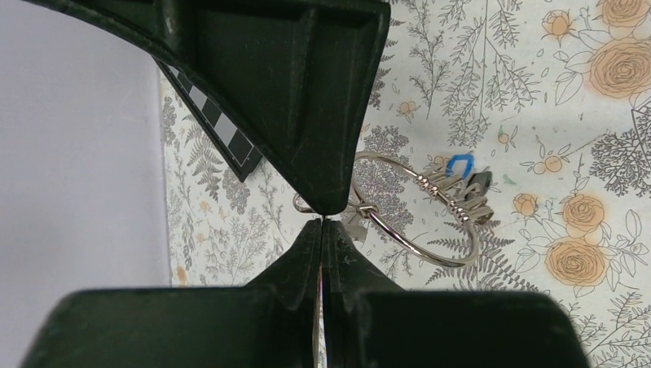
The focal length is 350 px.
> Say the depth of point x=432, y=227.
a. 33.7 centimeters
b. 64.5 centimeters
a
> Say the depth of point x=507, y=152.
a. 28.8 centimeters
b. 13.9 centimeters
a
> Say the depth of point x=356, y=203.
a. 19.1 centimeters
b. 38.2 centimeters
b
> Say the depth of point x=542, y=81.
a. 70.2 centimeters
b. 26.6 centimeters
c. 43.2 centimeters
b
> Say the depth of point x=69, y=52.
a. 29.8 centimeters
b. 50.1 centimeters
b
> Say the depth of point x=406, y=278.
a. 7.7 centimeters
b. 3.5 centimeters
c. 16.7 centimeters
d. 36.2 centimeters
d
